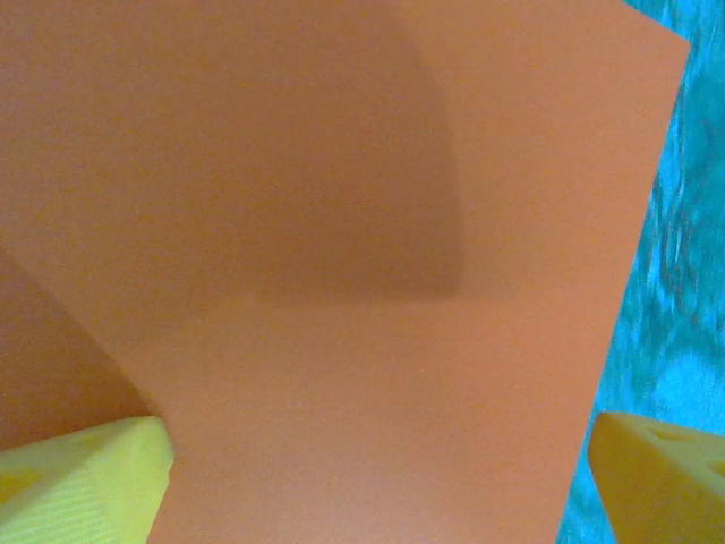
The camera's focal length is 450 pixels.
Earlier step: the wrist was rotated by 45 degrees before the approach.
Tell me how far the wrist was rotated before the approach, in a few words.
45 degrees

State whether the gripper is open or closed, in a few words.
open

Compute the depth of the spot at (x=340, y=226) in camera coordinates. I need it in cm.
I'd estimate 10.1 cm.

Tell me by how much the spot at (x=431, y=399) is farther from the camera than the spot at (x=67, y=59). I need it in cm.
Approximately 4.0 cm.

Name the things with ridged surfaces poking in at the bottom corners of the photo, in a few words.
gripper fingers

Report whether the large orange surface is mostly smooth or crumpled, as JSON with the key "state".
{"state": "smooth"}

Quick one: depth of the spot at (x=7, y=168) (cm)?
It's about 7.8 cm away.

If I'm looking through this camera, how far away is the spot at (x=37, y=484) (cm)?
The depth is 6.4 cm.

